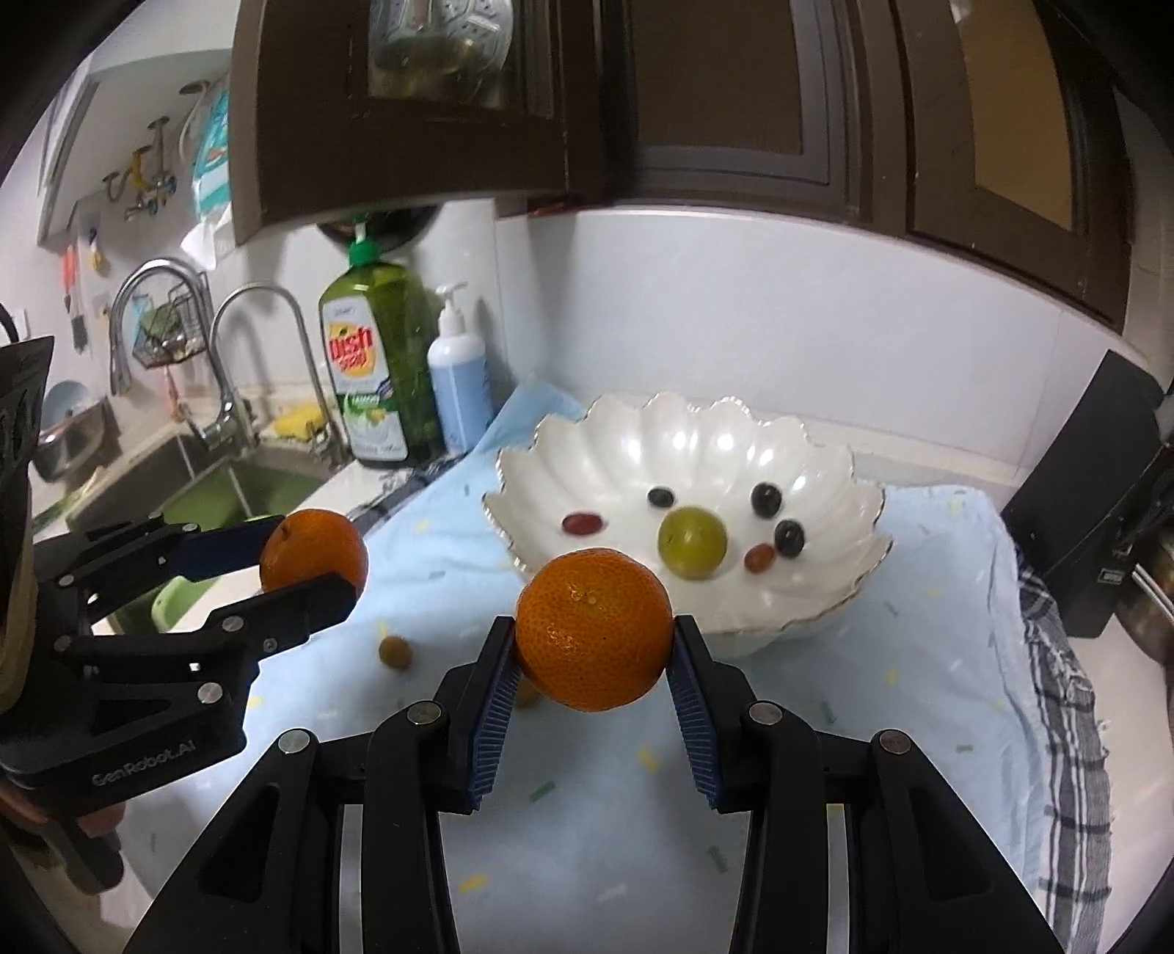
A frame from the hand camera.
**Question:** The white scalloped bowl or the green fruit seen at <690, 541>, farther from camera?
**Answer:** the white scalloped bowl

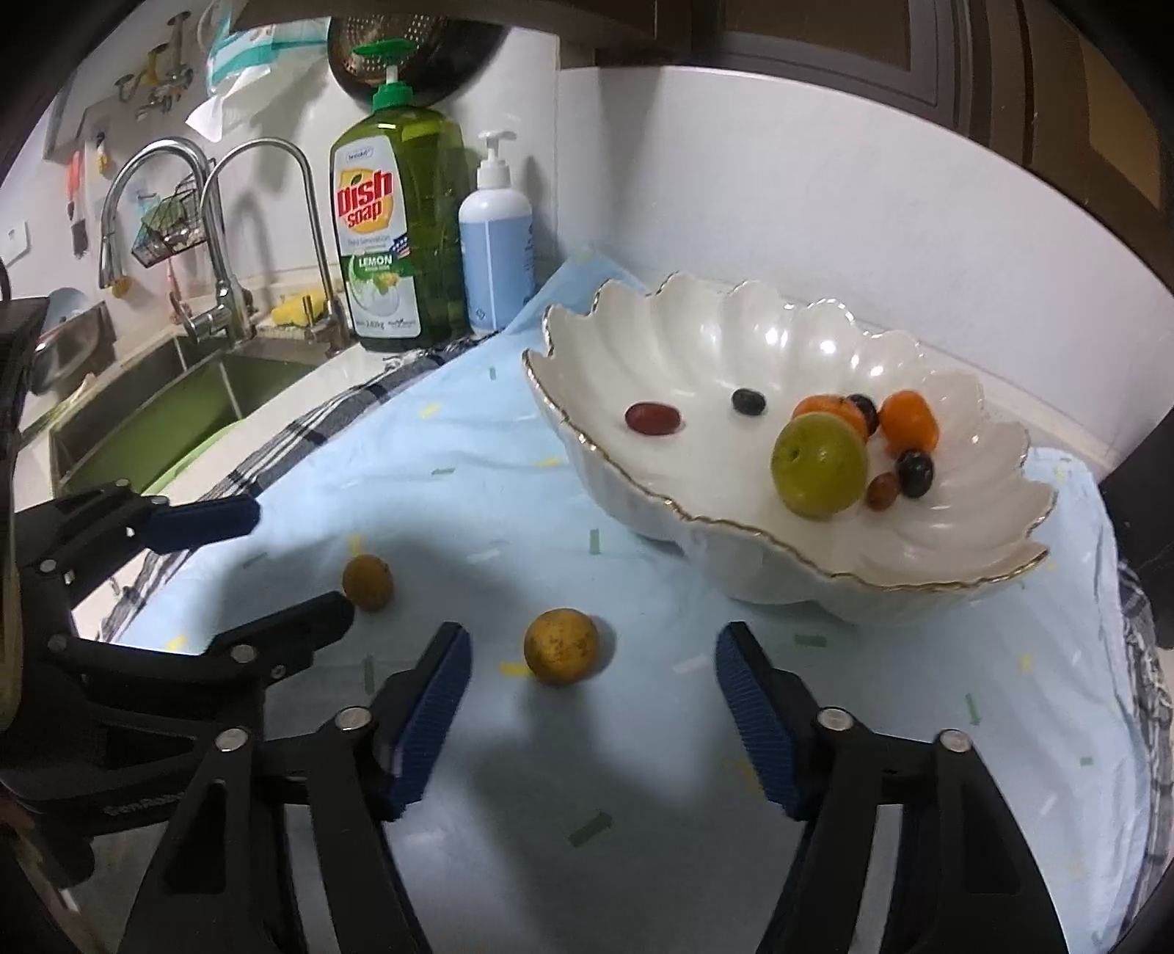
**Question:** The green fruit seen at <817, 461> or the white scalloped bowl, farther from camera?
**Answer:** the white scalloped bowl

